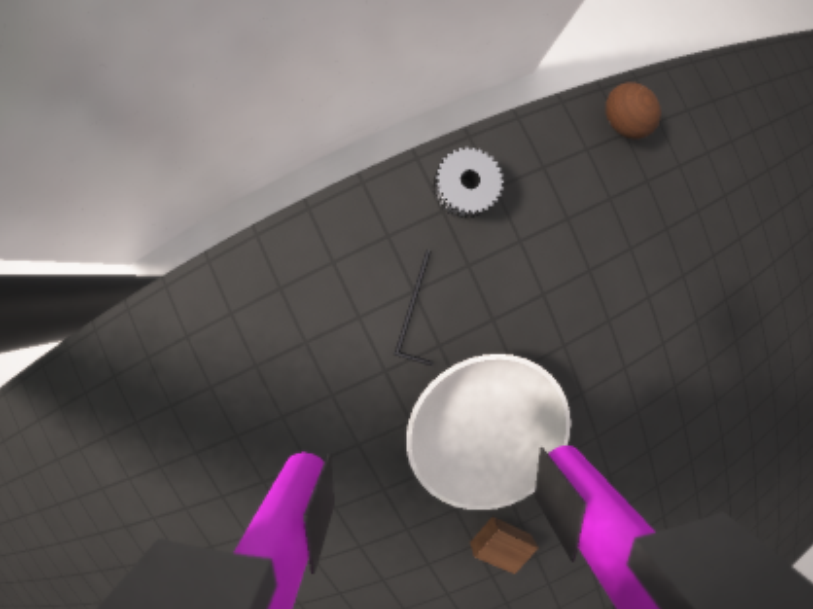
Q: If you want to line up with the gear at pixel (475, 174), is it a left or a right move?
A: Right
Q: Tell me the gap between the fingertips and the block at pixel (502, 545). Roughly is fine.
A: 18 cm
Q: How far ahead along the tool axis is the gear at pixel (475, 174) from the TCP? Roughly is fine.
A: 13 cm
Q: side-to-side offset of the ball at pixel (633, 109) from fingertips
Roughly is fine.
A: Right: 14 cm
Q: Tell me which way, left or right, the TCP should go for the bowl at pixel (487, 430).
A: Right
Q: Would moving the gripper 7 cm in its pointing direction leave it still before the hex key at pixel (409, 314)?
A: Yes
